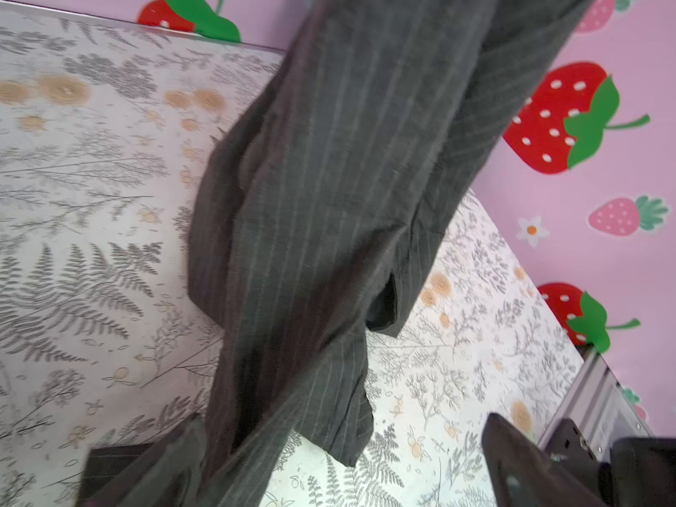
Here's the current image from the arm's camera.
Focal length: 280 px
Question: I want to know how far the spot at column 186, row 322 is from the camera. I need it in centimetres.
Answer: The camera is 26.3 centimetres from the spot at column 186, row 322.

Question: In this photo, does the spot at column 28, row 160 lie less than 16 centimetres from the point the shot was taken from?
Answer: No

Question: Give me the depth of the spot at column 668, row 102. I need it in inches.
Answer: It's about 16.1 inches away.

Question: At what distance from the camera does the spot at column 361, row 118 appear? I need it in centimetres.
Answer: It's about 14.4 centimetres away.

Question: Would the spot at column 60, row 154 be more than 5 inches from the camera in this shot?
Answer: Yes

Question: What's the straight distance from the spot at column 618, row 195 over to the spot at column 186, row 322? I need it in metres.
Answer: Straight line: 0.667 metres.

